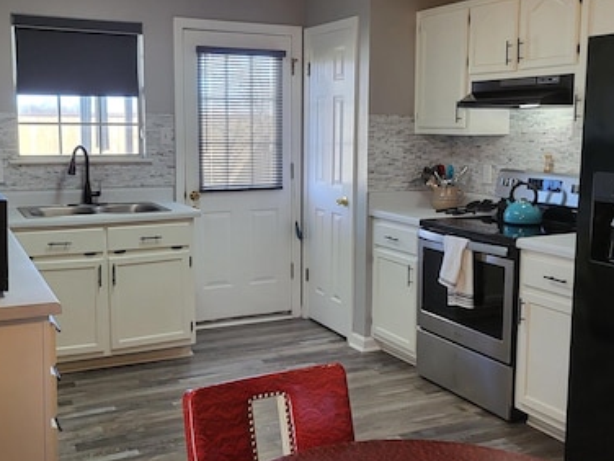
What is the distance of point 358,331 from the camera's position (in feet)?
14.4

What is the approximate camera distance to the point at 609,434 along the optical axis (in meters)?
2.56

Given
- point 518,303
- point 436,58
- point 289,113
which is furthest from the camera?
point 289,113

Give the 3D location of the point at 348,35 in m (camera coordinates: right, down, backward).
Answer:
(0.26, -1.23, -4.23)

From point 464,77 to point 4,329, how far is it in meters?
2.82

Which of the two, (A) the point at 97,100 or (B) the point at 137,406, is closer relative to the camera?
(B) the point at 137,406

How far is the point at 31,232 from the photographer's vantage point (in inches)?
141

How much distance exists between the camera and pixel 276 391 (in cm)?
153

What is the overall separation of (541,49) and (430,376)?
1.80 m

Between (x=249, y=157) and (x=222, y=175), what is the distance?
9.0 inches

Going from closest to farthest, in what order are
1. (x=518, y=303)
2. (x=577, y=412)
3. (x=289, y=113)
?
1. (x=577, y=412)
2. (x=518, y=303)
3. (x=289, y=113)

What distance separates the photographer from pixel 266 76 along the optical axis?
4738mm

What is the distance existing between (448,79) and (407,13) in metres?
0.53

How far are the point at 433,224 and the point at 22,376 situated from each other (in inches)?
88.3

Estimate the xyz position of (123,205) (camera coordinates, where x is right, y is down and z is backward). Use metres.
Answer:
(-1.15, -0.16, -4.26)

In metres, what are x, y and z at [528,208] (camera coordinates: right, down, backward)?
(1.10, -0.11, -3.42)

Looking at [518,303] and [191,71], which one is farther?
[191,71]

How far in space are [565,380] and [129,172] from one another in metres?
2.84

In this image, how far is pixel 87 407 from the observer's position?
3.41 m

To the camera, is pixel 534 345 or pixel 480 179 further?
pixel 480 179

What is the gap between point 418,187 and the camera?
4328mm

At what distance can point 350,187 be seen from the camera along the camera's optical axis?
431 cm

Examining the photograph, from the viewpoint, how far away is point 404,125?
4.23 metres
